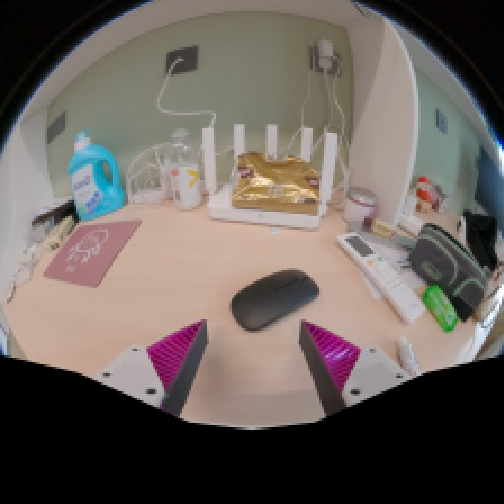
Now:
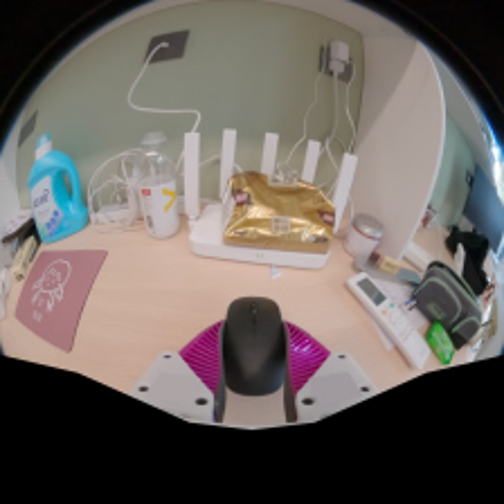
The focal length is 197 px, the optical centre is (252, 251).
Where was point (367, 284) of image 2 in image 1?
[357, 241]
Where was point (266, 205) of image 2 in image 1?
[265, 177]
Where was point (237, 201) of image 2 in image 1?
[242, 174]
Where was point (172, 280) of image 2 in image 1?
[191, 235]
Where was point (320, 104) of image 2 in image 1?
[315, 98]
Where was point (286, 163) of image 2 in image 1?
[289, 148]
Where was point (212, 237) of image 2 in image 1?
[225, 203]
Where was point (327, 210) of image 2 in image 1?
[312, 176]
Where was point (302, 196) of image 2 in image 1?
[292, 168]
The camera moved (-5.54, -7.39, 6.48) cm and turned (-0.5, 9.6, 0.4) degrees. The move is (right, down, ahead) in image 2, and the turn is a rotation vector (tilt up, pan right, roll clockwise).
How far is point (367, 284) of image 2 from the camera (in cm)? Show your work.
Match in image 1: (357, 241)
Lens distortion: too large to triangulate
Depth by eye ≈ 26.9 cm
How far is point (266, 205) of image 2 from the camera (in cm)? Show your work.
Match in image 1: (265, 177)
Lens distortion: small
Corrected for the turn = (265, 177) rotated by (0.5, -9.6, -0.4) degrees = (231, 175)
Shift in x = 231 − 266 = -35 px
Pixels from centre = 231 − 252 = -21 px
Depth = (focal length × move right − pixels from centre × move ahead) ÷ shift = (197 × (-5.54) − (-21) × 6.48) ÷ (-35) = (-1091.38 − (-136.08)) ÷ (-35) = -955.3 ÷ (-35) = 27.3 cm
